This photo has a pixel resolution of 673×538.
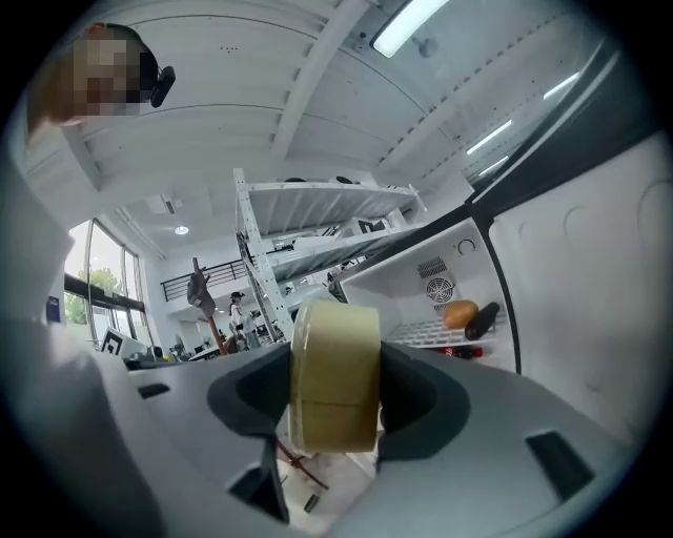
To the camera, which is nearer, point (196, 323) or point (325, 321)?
point (325, 321)

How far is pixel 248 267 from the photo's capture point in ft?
3.43

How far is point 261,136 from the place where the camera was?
1.28m

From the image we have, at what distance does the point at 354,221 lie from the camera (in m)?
1.26

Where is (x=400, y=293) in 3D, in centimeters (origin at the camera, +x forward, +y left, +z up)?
(55.4, -23.4, -10.1)

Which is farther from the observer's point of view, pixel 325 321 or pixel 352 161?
pixel 352 161

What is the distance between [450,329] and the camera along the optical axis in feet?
1.12

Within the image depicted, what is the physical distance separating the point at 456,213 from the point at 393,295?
1.334 feet

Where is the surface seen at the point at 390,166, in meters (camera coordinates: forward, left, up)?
(2.522, -0.986, 1.811)

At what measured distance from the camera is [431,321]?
470 mm

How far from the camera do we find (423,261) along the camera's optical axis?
467mm

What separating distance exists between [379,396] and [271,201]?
1.04 m

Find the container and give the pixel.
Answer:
(333, 373)

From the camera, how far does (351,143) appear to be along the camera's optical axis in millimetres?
1901

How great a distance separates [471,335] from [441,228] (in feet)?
0.75

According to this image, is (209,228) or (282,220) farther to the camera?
(209,228)

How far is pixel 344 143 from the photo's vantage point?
6.094ft

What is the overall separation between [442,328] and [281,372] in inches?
18.17
